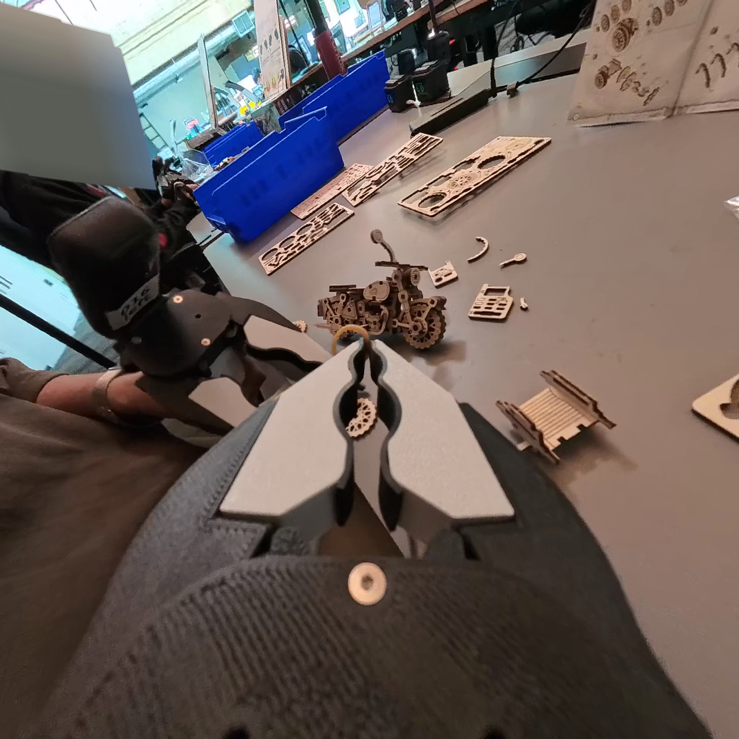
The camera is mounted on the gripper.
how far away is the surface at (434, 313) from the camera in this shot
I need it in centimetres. 22.8 centimetres.
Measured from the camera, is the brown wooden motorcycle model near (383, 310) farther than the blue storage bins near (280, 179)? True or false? False.
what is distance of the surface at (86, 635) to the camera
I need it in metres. 0.156 metres.
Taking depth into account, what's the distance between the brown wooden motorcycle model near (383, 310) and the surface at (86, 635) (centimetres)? 25.3 centimetres.
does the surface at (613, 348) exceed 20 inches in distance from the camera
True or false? False.
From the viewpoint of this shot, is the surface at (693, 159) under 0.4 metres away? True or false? True.
